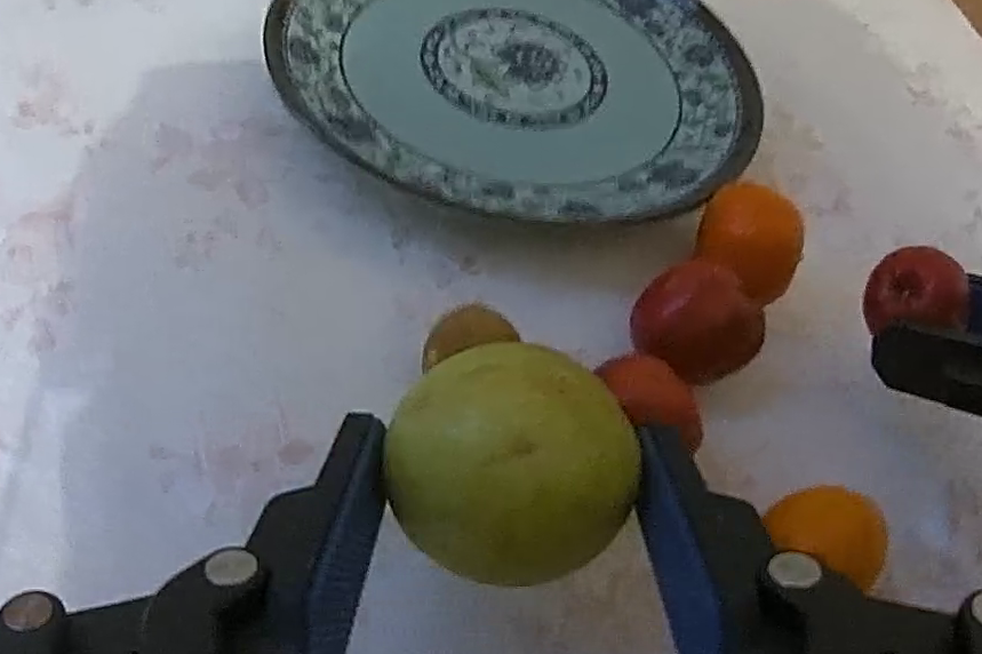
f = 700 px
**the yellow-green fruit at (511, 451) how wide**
3.9 centimetres.

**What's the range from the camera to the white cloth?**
16.1 centimetres.

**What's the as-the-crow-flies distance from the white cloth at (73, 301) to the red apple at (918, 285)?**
22.2 centimetres.

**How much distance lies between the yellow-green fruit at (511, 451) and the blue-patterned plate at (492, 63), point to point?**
17.4 centimetres.

